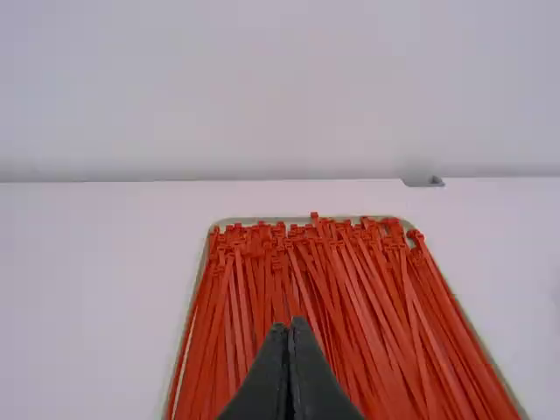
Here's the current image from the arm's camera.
[request] farther from camera: the white table at pixel (87, 289) than the tray at pixel (254, 219)?
[reply] No
[request] So how far away from us is the spot at (220, 51) in this picture? A rough figure will do.
[reply] 49 cm
[request] Where along the depth axis is the spot at (379, 242), counting from the camera? A rough figure will do.
[reply] 40 cm
[request] how far away is the spot at (393, 314) from the camera in this shot
A rough figure will do.
[reply] 31 cm
[request] How far does the spot at (19, 267) lie from the point of view of this shot? A rough figure will do.
[reply] 38 cm
